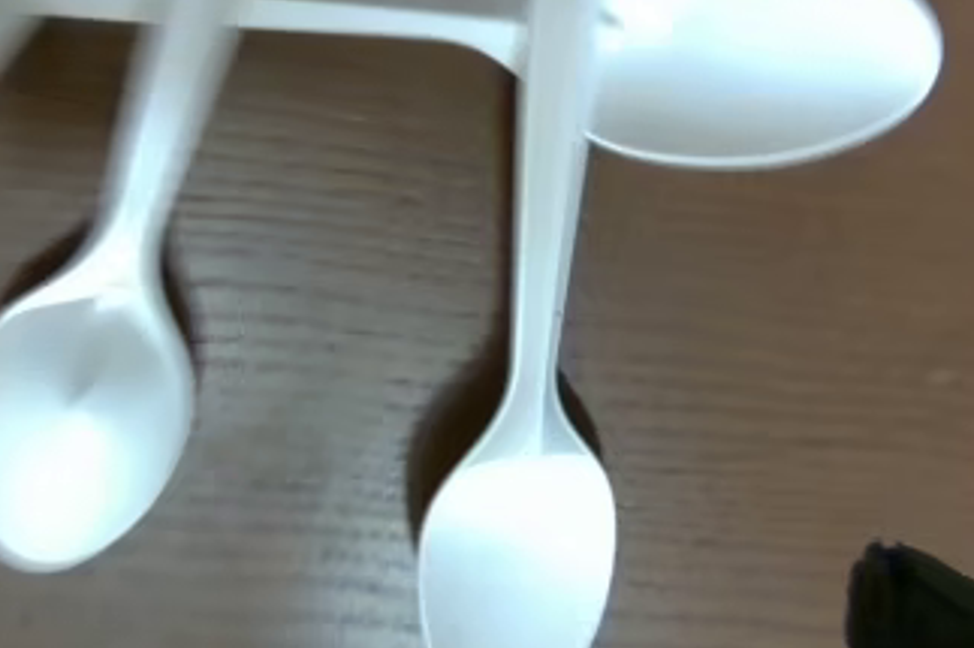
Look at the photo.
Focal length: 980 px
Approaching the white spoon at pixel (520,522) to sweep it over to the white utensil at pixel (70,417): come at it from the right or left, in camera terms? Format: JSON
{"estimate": "right"}
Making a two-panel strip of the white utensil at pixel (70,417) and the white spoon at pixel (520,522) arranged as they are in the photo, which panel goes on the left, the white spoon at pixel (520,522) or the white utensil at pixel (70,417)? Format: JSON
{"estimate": "the white utensil"}
